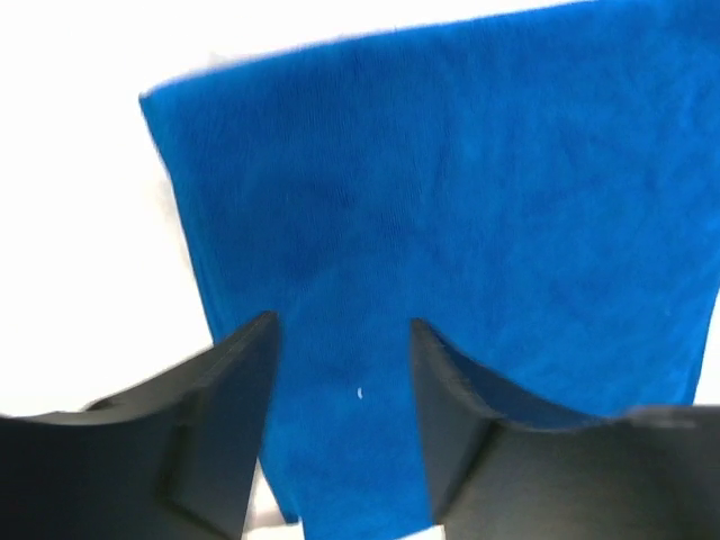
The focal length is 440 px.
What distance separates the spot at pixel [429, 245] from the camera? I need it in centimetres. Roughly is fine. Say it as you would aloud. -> twenty-one centimetres
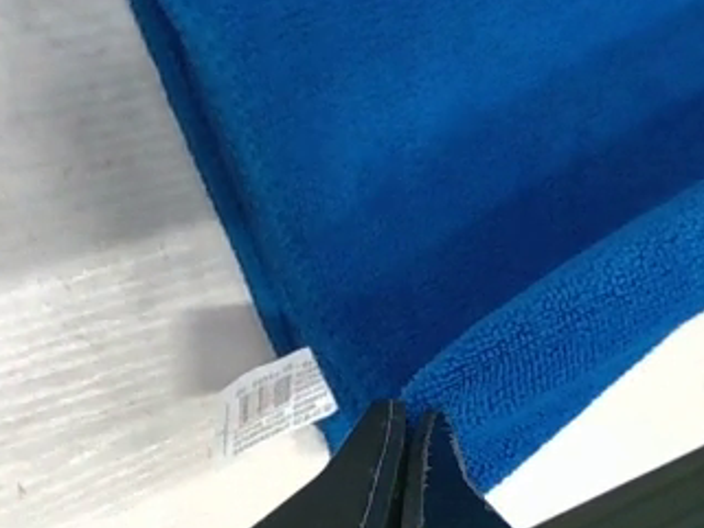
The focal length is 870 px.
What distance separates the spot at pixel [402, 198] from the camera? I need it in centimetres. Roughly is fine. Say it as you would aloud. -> nineteen centimetres
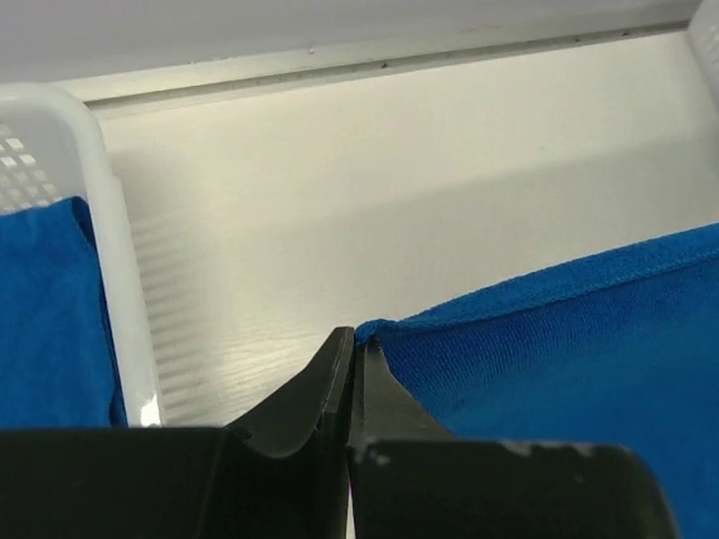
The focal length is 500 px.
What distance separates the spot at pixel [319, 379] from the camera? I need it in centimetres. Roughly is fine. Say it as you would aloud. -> ten centimetres
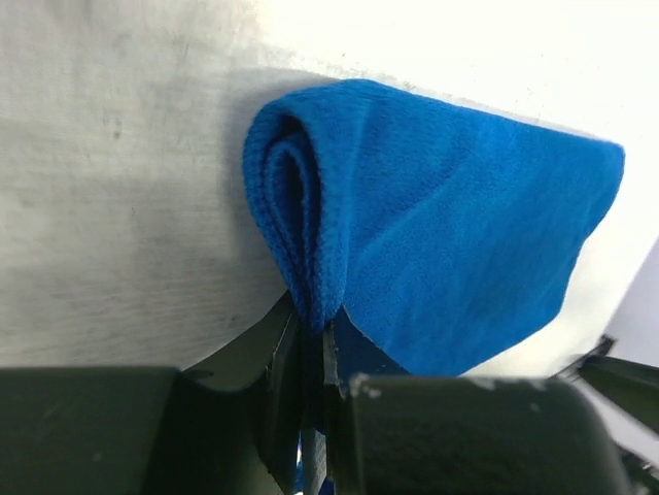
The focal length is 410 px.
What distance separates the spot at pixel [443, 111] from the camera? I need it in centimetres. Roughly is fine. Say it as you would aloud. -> fifteen centimetres
